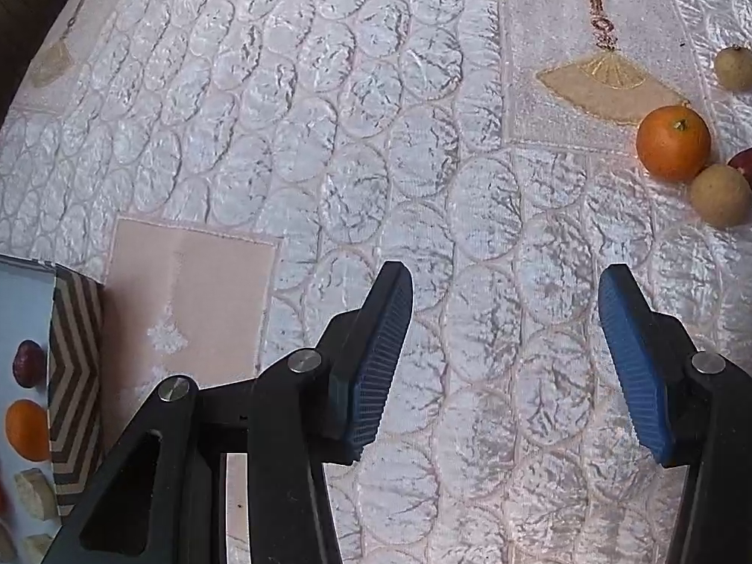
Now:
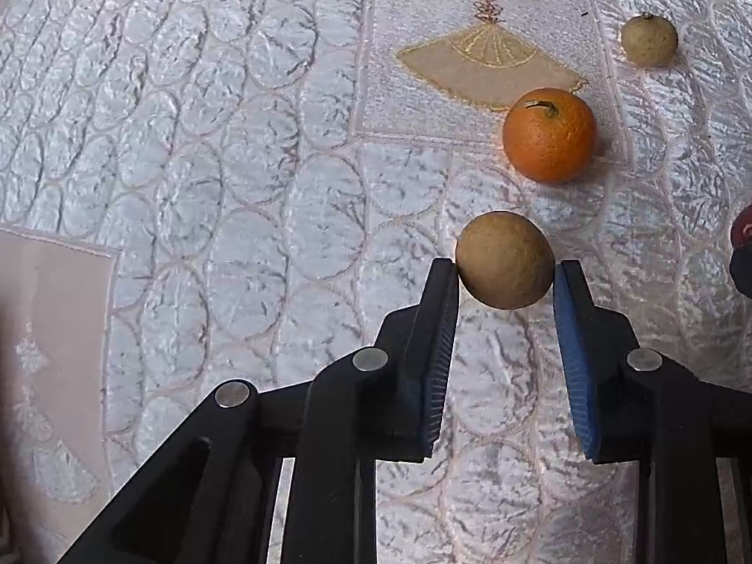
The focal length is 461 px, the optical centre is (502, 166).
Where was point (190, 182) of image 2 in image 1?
[357, 178]
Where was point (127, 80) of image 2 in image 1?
[276, 85]
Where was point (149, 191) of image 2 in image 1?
[312, 185]
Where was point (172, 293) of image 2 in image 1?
[340, 274]
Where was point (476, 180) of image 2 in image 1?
[610, 180]
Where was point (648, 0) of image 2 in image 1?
[731, 32]
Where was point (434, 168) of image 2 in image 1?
[576, 170]
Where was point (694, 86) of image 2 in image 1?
out of view
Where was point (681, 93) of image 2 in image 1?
out of view
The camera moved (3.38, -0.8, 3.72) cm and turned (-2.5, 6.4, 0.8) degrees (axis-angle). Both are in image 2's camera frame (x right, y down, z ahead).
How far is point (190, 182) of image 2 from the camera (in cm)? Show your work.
Same point in image 1: (357, 178)
Lens distortion: too large to triangulate
Estimated depth ≈ 14.2 cm
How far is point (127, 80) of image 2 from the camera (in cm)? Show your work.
Same point in image 1: (276, 85)
Lens distortion: too large to triangulate
Estimated depth ≈ 15.2 cm
